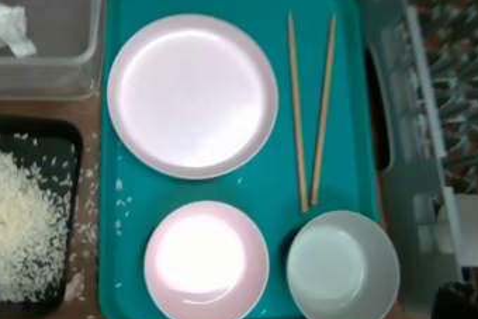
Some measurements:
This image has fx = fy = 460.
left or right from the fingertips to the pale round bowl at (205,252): left
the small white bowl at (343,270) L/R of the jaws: right
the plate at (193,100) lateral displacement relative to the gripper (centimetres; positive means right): -2.6
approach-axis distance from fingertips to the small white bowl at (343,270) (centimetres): 31.6
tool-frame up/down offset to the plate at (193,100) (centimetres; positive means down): 11.4
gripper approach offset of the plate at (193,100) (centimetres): 40.8
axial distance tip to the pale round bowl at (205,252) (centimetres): 30.1
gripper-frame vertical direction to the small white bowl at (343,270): down
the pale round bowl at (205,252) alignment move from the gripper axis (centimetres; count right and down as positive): -1.0, 24.0
